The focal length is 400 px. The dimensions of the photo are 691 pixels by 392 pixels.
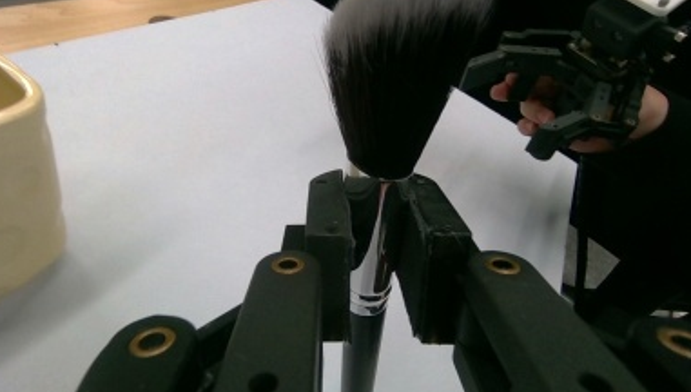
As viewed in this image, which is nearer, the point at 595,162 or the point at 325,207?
the point at 325,207

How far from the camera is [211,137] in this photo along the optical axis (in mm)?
337

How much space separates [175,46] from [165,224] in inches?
9.25

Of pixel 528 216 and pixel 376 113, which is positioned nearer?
pixel 376 113

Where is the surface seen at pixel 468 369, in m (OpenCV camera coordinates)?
(0.023, 0.033, 0.075)

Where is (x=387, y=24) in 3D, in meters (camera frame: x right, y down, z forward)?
(0.007, -0.031, 0.072)

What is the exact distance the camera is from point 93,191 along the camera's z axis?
0.261 meters

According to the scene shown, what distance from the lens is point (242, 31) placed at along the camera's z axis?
0.475m

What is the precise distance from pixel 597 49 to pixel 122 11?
0.493 m

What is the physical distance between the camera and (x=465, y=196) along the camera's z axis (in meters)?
0.413

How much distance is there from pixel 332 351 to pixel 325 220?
0.191 m

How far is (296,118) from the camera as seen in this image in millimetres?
400

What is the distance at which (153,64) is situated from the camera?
0.376m

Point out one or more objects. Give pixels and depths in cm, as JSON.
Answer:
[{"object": "makeup brush", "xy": [399, 84], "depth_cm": 7.7}, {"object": "white bench", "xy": [191, 118], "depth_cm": 34.5}]

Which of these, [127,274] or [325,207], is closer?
[325,207]

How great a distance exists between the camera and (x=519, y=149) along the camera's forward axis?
52.4 centimetres

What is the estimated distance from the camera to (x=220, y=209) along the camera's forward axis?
291 mm

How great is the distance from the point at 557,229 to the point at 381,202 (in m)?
0.406
